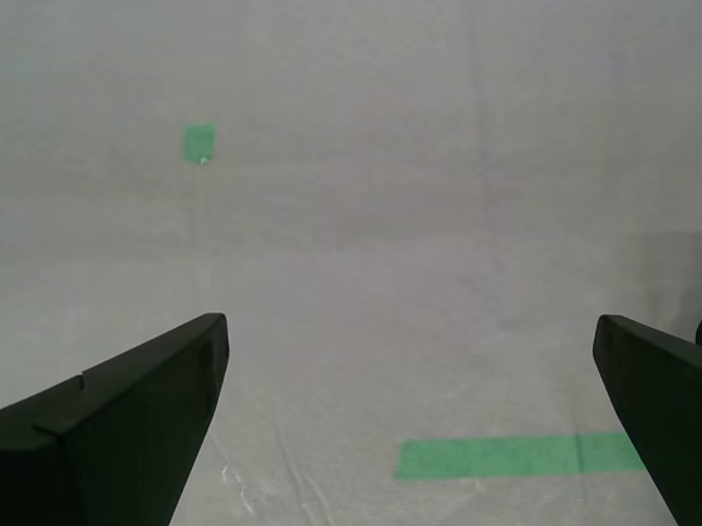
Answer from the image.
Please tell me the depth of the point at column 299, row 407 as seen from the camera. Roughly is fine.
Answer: About 0.26 meters
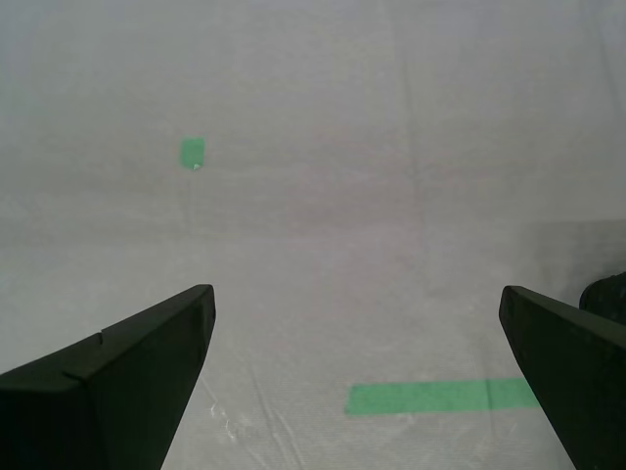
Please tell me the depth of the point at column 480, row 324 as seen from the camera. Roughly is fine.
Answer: About 0.27 meters
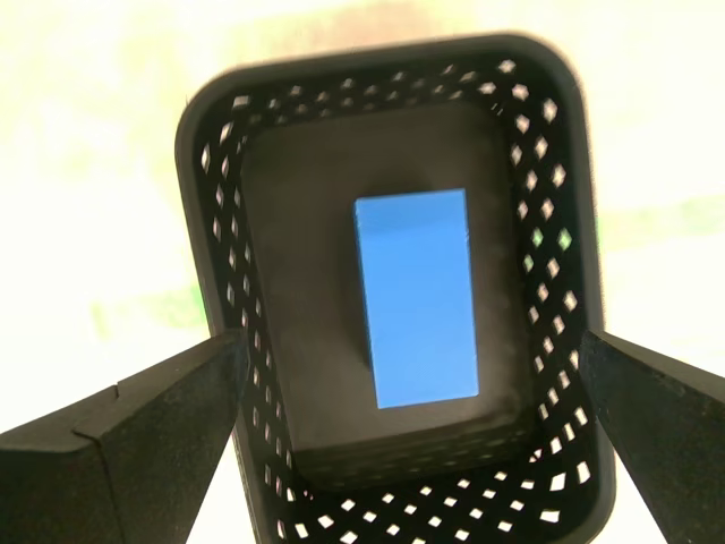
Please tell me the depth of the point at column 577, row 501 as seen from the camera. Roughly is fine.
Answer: About 0.18 meters
